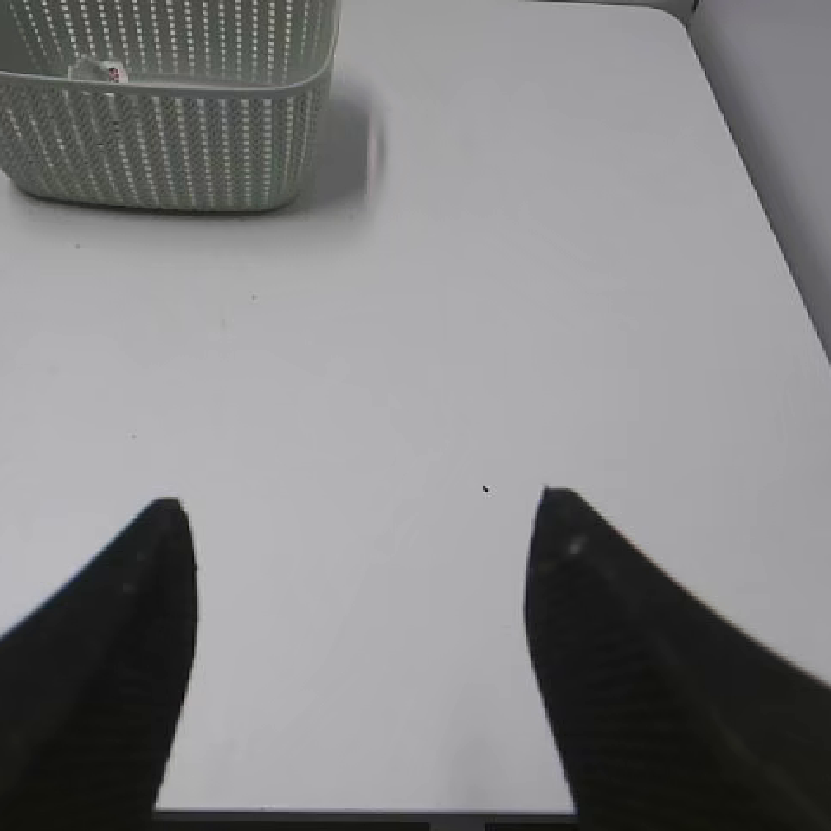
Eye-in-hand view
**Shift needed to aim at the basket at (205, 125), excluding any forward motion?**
left: 7.5 cm, up: 1.4 cm

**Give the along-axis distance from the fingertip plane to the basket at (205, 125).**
34.8 cm

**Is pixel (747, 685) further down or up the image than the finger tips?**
down

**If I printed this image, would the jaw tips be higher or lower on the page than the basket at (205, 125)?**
lower

